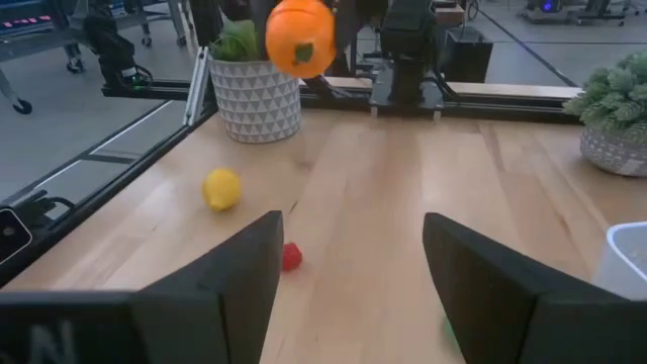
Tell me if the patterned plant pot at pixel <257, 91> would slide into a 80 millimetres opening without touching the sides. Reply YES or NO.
NO
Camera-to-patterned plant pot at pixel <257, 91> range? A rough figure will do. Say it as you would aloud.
four hundred sixty-two millimetres
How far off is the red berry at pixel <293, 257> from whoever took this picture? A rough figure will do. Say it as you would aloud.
three hundred millimetres
